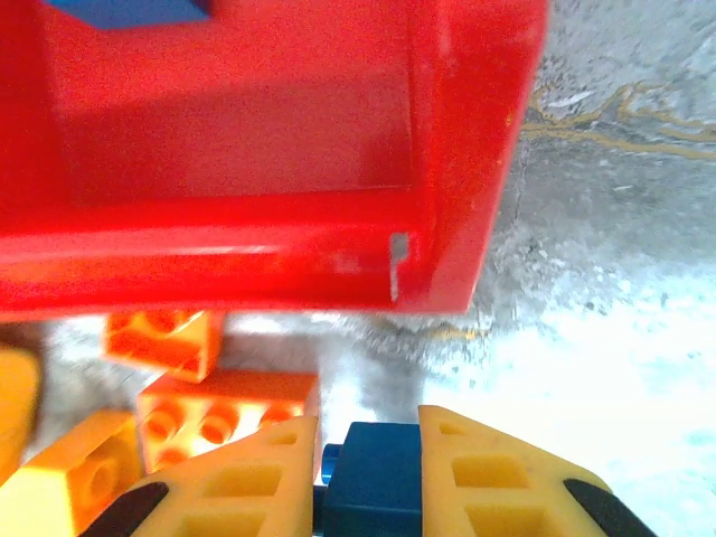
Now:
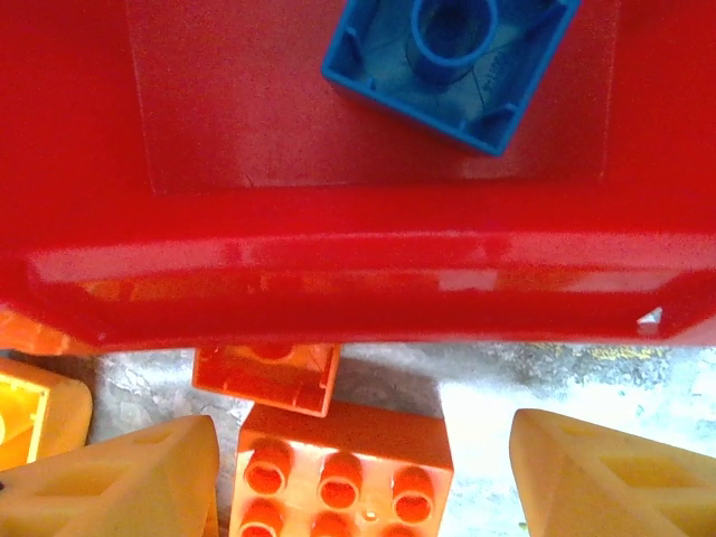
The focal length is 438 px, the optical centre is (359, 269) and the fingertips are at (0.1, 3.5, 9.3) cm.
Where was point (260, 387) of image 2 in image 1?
[153, 356]
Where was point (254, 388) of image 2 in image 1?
[149, 357]
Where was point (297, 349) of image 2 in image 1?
[181, 326]
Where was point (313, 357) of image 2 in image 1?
[196, 332]
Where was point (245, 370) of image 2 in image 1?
[144, 344]
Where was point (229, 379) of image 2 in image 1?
[131, 351]
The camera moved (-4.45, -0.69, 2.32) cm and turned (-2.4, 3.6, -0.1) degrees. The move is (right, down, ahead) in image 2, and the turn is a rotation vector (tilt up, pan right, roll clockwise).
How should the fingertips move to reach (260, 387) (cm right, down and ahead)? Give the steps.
Same point in image 1: (153, 356)
Lens distortion: small
With the camera's turn undone = (153, 356) rotated by (2.4, -3.6, 0.1) degrees = (120, 339)
Parallax in x = 120 - 260 = -140 px
Pixels from centre = 120 - 359 = -239 px
Depth = (focal length × move right - pixels from centre × move ahead) / parallax = (438 × (-4.45) - (-239) × 2.32) / (-140) = (-1949.1 - (-554.48)) / (-140) = -1394.62 / (-140) = 10.0 cm
Right of the camera = (x - centre x) × depth / focal length = (260 - 359) × 10.0 / 438 = -2.3 cm
Down from the camera = (y - centre y) × depth / focal length = (387 - 269) × 10.0 / 438 = 2.7 cm
Offset = (right, down, depth) - fingertips = (-2.3, 2.7, 10.0) - (0.1, 3.5, 9.3) = (-2.4, -0.8, 0.7) cm
Between the fingers? maybe
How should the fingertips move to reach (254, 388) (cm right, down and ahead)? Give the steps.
Same point in image 1: (149, 357)
Lens distortion: small
With the camera's turn undone = (149, 357) rotated by (2.4, -3.6, 0.1) degrees = (116, 340)
Parallax in x = 116 - 254 = -138 px
Pixels from centre = 116 - 359 = -243 px
Depth = (focal length × move right - pixels from centre × move ahead) / parallax = (438 × (-4.45) - (-243) × 2.32) / (-138) = (-1949.1 - (-563.76)) / (-138) = -1385.34 / (-138) = 10.0 cm
Right of the camera = (x - centre x) × depth / focal length = (254 - 359) × 10.0 / 438 = -2.4 cm
Down from the camera = (y - centre y) × depth / focal length = (388 - 269) × 10.0 / 438 = 2.7 cm
Offset = (right, down, depth) - fingertips = (-2.4, 2.7, 10.0) - (0.1, 3.5, 9.3) = (-2.5, -0.8, 0.7) cm
Between the fingers? maybe
